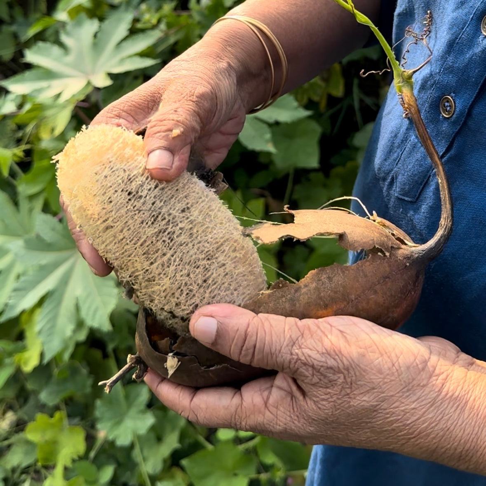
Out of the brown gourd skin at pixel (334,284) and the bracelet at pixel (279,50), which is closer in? brown gourd skin
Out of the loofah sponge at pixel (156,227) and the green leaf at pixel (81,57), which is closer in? loofah sponge
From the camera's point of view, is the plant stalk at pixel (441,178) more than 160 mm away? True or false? True.
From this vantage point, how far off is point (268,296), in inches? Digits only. 14.3
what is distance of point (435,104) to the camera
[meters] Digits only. 0.376
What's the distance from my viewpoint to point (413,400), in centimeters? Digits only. 34.1
